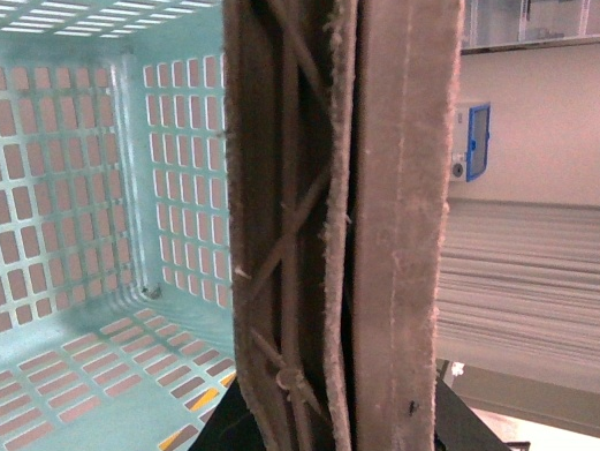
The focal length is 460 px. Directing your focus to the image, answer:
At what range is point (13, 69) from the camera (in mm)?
279

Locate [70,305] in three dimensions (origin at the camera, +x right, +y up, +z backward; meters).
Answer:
(-0.173, -0.060, -0.338)

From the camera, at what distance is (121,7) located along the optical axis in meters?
0.24

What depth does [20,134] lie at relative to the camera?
292 millimetres

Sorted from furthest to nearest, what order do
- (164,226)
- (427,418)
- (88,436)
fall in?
1. (164,226)
2. (88,436)
3. (427,418)

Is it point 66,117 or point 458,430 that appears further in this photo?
point 66,117

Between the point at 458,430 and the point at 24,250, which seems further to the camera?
the point at 24,250

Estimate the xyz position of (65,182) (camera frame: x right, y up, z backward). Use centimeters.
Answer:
(-16.6, 3.0, -32.0)

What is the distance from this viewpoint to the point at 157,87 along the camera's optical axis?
0.33m

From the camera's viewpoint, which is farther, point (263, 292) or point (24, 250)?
point (24, 250)

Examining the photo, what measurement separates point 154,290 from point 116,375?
0.291ft

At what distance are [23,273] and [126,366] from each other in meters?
0.10

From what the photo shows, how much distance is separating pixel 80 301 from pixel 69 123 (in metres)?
0.13

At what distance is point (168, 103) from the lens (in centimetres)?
32.4

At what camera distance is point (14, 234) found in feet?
0.99

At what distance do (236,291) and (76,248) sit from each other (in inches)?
12.01

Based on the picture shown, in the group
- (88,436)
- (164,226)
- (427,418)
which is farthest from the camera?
(164,226)

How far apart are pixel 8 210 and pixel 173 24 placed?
0.16m

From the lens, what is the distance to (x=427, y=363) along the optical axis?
68 mm

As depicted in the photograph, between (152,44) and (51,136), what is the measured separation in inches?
3.63

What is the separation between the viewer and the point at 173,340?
0.34m

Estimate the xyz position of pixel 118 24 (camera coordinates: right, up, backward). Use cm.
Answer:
(-10.9, 12.0, -27.5)

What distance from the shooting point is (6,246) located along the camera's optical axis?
0.30 meters
